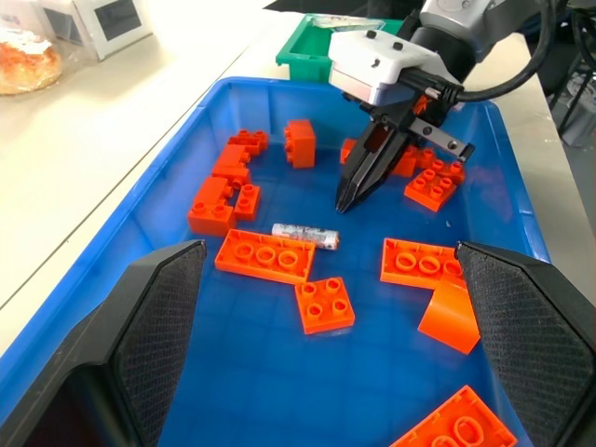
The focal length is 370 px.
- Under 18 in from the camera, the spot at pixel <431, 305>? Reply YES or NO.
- YES
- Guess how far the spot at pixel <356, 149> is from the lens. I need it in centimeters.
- about 27.4 cm
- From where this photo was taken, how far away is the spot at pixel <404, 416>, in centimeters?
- about 18.2 cm
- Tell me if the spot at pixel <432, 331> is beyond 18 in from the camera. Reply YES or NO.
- NO
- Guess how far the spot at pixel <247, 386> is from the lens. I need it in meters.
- about 0.194 m
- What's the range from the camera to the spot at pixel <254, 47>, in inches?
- about 21.0 in
